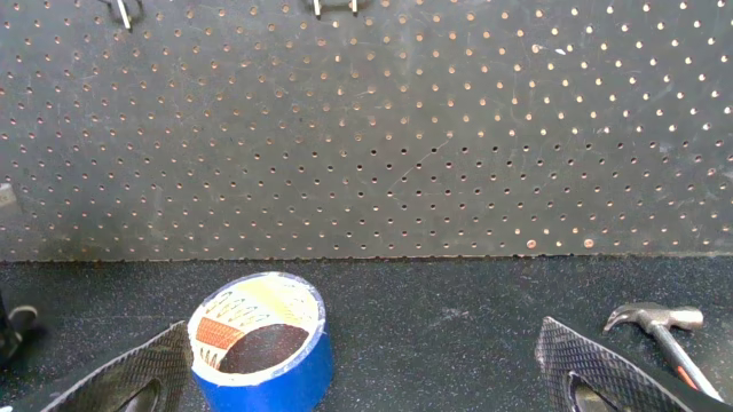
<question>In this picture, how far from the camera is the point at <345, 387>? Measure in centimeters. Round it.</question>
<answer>~25 centimeters</answer>
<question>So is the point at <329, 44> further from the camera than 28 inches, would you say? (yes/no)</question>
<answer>no</answer>
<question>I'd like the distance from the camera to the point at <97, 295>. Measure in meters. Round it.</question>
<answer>~0.34 meters</answer>
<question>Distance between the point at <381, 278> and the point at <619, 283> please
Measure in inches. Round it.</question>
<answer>~8 inches</answer>
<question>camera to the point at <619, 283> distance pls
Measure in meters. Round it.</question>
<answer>~0.32 meters</answer>
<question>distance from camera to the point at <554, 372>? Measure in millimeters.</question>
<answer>~90 millimeters</answer>
